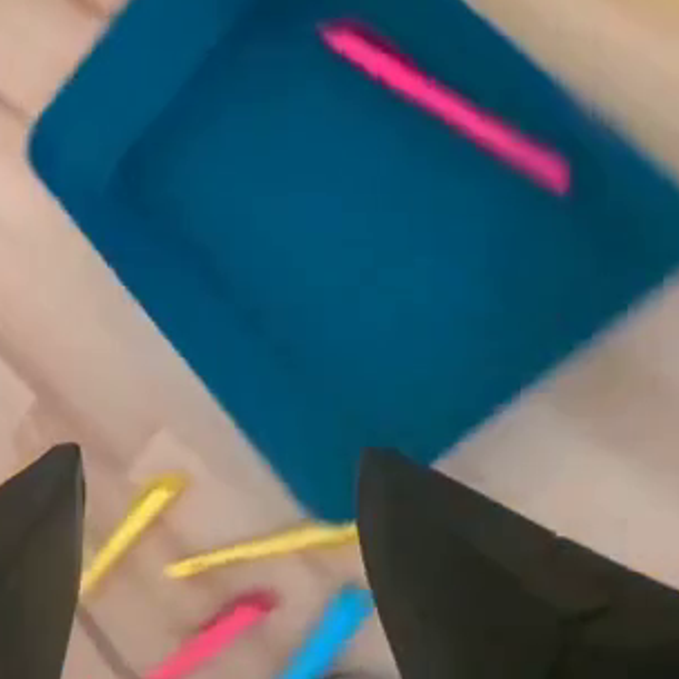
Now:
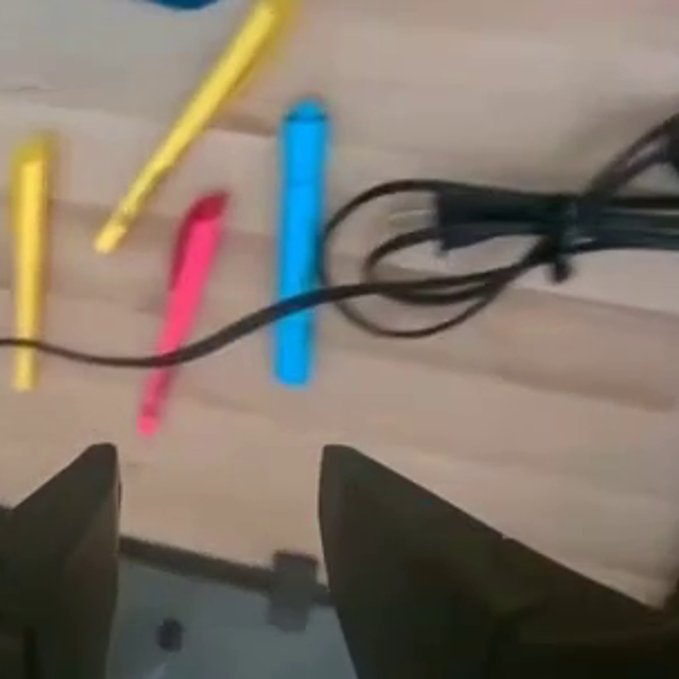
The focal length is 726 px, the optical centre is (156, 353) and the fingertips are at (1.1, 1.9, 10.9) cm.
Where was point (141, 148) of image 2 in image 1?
[240, 534]
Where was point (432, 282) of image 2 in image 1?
out of view
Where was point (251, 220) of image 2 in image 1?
[285, 629]
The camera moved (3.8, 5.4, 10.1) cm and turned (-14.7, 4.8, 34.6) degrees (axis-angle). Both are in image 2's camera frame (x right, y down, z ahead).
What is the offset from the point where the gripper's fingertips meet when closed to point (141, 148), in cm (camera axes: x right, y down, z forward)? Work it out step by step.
In image 1: (240, 534)
Lens distortion: small
Corrected for the turn = (240, 534) rotated by (14.7, -4.8, -34.6) degrees = (212, 295)
Shift in y = 295 - 148 = 147 px
Pixels from centre = 295 - 353 = -58 px
Depth = (focal length · move down - pixels from centre · move ahead) / shift = (726 · 5.4 - (-58) · 10.1) / 147 = (3920.4 - (-585.8)) / 147 = 4506.2 / 147 = 30.7 cm
Right of the camera = (x - centre x) · depth / focal length = (141 - 156) · 30.7 / 726 = -0.6 cm
Down from the camera = (y - centre y) · depth / focal length = (148 - 353) · 30.7 / 726 = -8.7 cm
Offset = (right, down, depth) - fingertips = (-0.6, -8.7, 30.7) - (1.1, 1.9, 10.9) = (-1.7, -10.6, 19.8) cm
If I closed now, would that point be between the fingertips? no
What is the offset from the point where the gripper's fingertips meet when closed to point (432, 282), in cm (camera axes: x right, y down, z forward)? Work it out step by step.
In image 1: out of view, so can't triangulate
Depth by eye ≈ 29.6 cm
Right of the camera = (x - centre x) · depth / focal length = (432 - 156) · 29.6 / 726 = 11.3 cm
Down from the camera = (y - centre y) · depth / focal length = (282 - 353) · 29.6 / 726 = -2.9 cm
Offset = (right, down, depth) - fingertips = (11.3, -2.9, 29.6) - (1.1, 1.9, 10.9) = (10.2, -4.8, 18.7) cm
If I closed now, would that point be between the fingertips? no
